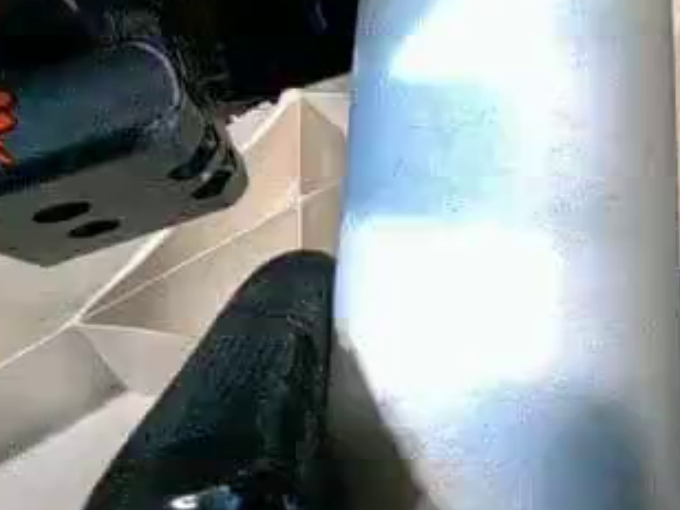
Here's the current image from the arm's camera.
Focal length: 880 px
A straight line from the surface at (632, 255) to the surface at (464, 190) would be 0.018 m long.
